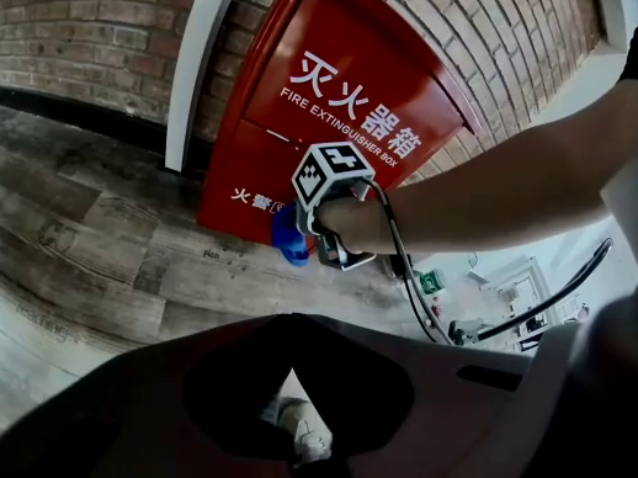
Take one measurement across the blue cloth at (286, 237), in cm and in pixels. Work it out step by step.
True size ≈ 11.8 cm
Opposite edges: (279, 210), (295, 265)
Size in the image = √((295 − 279)² + (265 − 210)²) = 57 px
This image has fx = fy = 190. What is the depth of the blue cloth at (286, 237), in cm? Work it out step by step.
Depth = focal length × true size / size in the image = 190 × 11.8 / 57 = 39.3 cm
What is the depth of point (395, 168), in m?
0.305
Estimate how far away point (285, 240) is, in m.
0.372
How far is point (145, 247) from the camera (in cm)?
36.8
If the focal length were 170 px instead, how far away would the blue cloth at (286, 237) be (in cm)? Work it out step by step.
Depth = focal length × true size / size in the image = 170 × 11.8 / 57 = 35.2 cm
